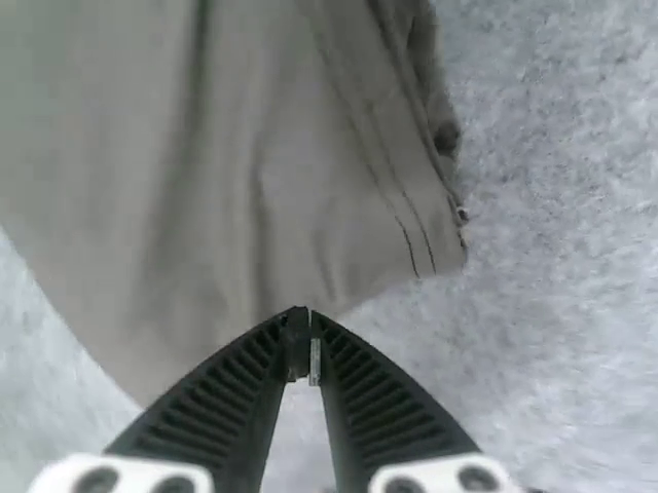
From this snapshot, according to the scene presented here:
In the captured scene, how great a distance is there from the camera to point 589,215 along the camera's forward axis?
0.188 metres

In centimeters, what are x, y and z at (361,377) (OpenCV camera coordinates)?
(0.5, 2.9, 10.4)

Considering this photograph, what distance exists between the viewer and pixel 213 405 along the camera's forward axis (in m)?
0.093

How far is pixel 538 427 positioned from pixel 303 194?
167 mm

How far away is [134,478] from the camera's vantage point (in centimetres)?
7.0

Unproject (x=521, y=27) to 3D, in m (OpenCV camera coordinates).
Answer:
(0.063, -0.076, 0.162)

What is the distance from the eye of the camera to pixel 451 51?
165 millimetres

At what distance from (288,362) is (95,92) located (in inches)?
5.15

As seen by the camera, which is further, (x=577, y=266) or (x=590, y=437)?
(x=590, y=437)

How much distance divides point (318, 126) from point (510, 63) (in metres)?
0.073

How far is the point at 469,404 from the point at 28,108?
23.1 centimetres

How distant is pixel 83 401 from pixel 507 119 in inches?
9.46

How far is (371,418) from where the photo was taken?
0.298ft

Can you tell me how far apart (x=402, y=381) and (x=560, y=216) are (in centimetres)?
12.3

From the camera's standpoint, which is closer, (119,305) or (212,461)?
(212,461)

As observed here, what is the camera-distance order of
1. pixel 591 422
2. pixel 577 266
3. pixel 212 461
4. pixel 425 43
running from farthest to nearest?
1. pixel 591 422
2. pixel 577 266
3. pixel 425 43
4. pixel 212 461

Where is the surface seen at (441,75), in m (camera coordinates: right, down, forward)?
(0.037, -0.062, 0.169)

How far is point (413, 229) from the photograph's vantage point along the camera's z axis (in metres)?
0.187

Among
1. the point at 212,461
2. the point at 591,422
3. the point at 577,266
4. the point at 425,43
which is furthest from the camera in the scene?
the point at 591,422

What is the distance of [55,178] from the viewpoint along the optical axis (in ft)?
0.623

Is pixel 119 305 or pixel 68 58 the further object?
pixel 119 305

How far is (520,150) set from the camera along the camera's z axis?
0.586 feet

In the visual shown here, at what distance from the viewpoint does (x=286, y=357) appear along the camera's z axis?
0.119 metres
